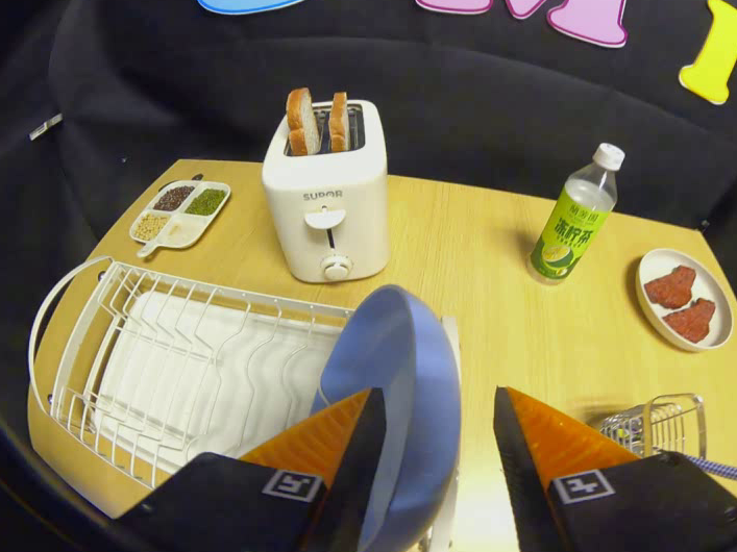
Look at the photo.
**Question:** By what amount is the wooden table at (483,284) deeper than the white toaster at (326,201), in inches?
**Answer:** ~4.3 in

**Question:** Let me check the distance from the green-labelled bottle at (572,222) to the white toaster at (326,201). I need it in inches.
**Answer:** ~10.0 in

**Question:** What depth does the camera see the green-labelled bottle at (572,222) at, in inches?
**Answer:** ~12.3 in

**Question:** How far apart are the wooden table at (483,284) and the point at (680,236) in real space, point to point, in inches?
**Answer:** ~18.0 in

